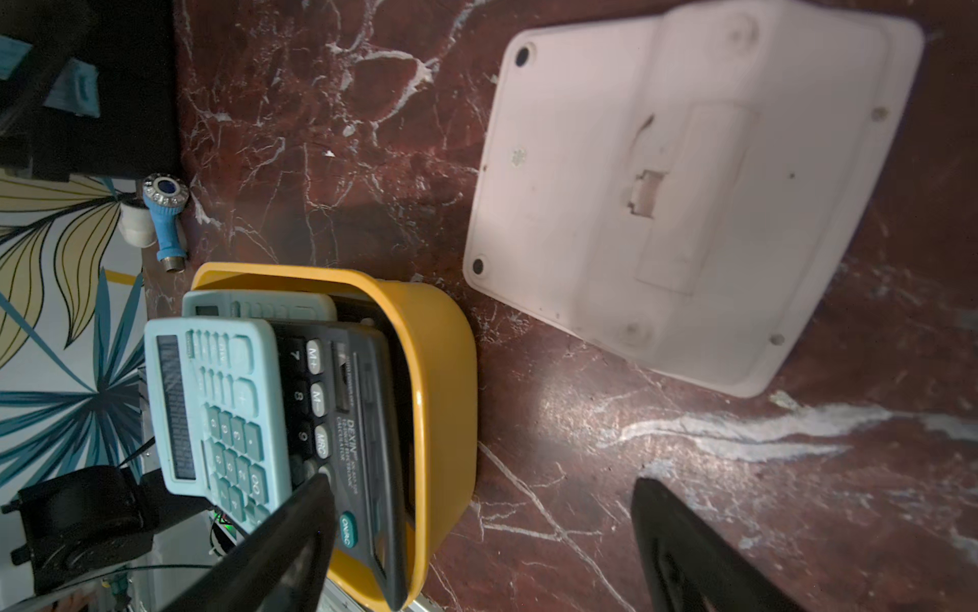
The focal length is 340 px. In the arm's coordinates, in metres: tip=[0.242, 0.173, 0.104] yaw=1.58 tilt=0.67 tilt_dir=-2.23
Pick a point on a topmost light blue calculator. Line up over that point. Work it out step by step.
Topmost light blue calculator: at (212, 358)
Where the gripper would land: (580, 396)
Error right in the image: about -0.195 m
Error up in the image: about 0.010 m
Image right, in the arm's axes = (cos(yaw), sin(yaw)) = (cos(1.58), sin(1.58)) = (-0.009, 1.000)
Image up, in the arm's axes = (-sin(yaw), cos(yaw)) = (-1.000, -0.009)
Move = error right * image right + error up * image up = -0.195 * (-0.009, 1.000) + 0.010 * (-1.000, -0.009) = (-0.008, -0.195) m
Target = tip + move = (0.242, 0.173) + (-0.008, -0.195) = (0.234, -0.022) m
Length of the move = sqrt((-0.008)^2 + (-0.195)^2) = 0.195 m
Lined up already (within 0.02 m)? 0.195 >= 0.02, so no
